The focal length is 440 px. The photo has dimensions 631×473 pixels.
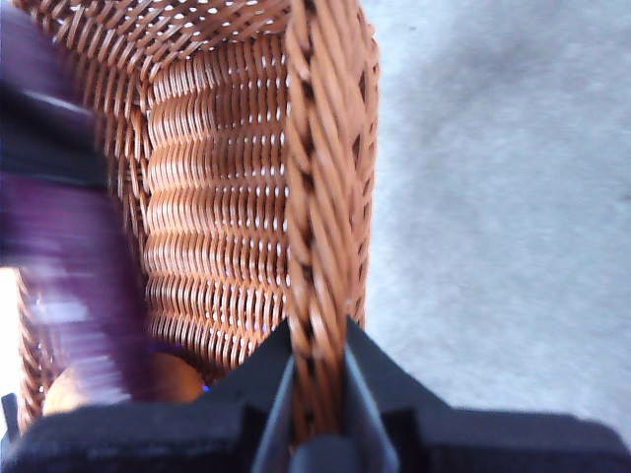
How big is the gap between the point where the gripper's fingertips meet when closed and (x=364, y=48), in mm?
86

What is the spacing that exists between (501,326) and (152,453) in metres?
0.275

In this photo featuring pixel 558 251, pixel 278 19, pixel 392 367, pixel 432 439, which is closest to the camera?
pixel 432 439

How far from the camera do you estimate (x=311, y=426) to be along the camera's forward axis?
105 millimetres

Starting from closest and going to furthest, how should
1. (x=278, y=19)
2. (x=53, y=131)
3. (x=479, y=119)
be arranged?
(x=278, y=19) → (x=53, y=131) → (x=479, y=119)

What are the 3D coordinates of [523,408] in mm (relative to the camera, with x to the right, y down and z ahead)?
(124, 108, 279)

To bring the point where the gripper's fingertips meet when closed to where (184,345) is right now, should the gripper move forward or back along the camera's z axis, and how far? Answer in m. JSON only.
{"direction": "forward", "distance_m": 0.084}

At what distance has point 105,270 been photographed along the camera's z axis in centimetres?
21.4

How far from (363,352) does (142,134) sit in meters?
0.204

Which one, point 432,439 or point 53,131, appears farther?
point 53,131

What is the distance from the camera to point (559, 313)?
0.272m

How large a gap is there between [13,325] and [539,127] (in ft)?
1.046

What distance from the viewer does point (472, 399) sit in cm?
29.6

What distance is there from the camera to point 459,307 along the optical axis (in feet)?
1.006

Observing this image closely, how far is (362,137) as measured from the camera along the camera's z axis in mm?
139

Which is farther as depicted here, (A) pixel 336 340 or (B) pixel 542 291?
(B) pixel 542 291

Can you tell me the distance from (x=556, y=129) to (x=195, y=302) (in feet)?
0.792

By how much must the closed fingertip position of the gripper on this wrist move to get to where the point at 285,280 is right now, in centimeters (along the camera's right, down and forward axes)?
(-1.6, -0.7, 5.1)

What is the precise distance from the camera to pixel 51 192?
0.193m

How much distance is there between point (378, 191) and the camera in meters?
0.349

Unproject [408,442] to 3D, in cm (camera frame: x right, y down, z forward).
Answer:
(1.3, 3.1, 6.6)

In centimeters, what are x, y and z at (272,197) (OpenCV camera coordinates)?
(-2.3, -1.7, 19.9)

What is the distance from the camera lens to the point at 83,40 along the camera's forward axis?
0.722 feet

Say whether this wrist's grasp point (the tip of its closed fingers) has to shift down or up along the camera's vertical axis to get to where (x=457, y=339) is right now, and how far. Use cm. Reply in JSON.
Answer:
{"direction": "down", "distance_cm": 4.6}

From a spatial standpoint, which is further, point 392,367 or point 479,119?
point 479,119

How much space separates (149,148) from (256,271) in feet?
0.354

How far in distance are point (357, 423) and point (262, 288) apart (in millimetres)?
104
